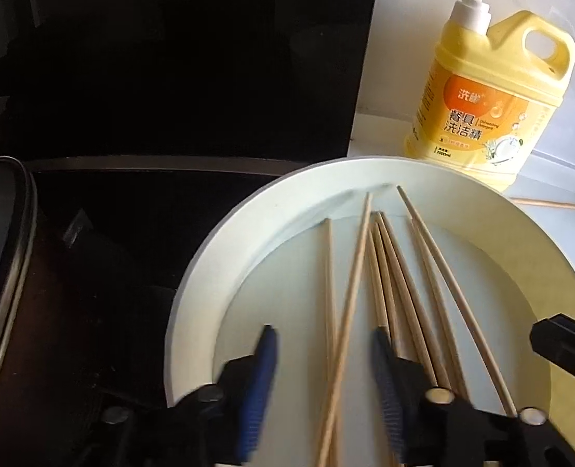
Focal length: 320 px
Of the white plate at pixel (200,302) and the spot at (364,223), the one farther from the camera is the spot at (364,223).
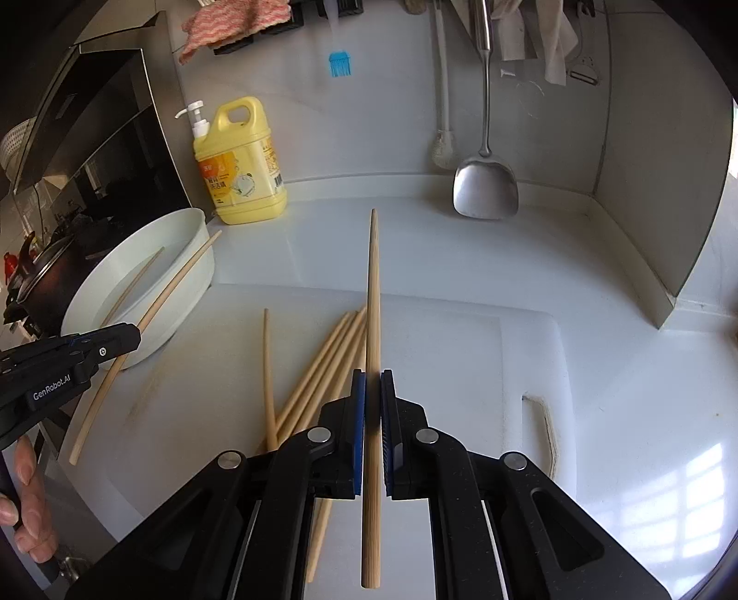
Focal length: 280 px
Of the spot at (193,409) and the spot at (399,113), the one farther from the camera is the spot at (399,113).
